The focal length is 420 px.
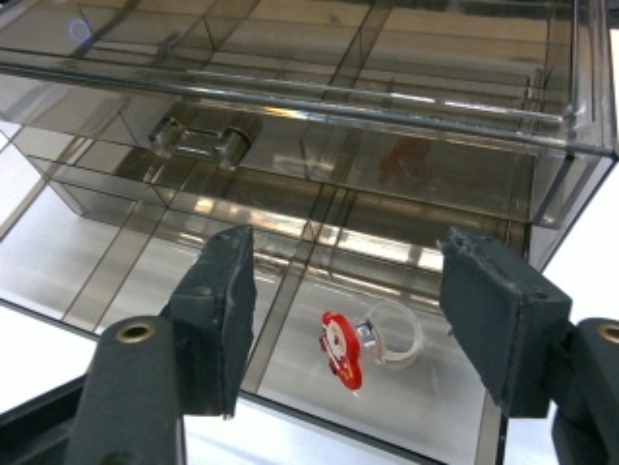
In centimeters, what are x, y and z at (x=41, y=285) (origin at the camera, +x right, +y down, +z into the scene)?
(-14.2, 2.8, 22.3)

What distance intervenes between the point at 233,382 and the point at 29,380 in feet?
0.540

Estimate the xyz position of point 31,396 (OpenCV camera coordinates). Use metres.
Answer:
(-0.124, 0.073, 0.188)

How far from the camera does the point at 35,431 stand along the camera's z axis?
0.203 ft

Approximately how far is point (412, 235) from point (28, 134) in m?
0.188

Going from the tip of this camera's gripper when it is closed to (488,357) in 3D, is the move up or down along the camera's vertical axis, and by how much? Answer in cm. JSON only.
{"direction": "down", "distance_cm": 1.7}

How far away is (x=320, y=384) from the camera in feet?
0.579

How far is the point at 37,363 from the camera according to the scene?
197 mm

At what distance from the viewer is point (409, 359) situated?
0.584 ft

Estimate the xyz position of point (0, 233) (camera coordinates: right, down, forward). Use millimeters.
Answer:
(-141, 0, 192)

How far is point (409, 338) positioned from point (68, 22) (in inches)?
8.24

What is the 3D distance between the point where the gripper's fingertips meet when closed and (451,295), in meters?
0.030

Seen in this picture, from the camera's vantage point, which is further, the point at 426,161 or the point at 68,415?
the point at 426,161

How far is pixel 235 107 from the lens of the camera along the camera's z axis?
5.06 inches

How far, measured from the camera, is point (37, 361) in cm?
19.8

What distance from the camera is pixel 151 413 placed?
0.050m

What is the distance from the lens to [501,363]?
0.244 ft

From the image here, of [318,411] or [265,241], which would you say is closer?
[318,411]

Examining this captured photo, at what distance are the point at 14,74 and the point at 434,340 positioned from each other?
0.196m

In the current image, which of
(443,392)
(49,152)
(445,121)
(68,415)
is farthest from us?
(49,152)

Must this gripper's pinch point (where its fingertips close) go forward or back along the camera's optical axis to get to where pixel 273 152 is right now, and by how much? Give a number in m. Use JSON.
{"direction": "forward", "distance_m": 0.027}

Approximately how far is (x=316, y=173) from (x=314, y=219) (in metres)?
0.087

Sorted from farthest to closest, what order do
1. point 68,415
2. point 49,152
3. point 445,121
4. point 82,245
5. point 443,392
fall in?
point 82,245 → point 49,152 → point 443,392 → point 445,121 → point 68,415

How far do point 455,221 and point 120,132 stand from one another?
16.1cm

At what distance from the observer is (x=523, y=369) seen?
7.2 cm

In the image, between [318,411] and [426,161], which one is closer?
[426,161]

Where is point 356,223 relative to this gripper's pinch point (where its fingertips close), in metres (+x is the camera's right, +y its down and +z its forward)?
(0.015, -0.011, 0.110)
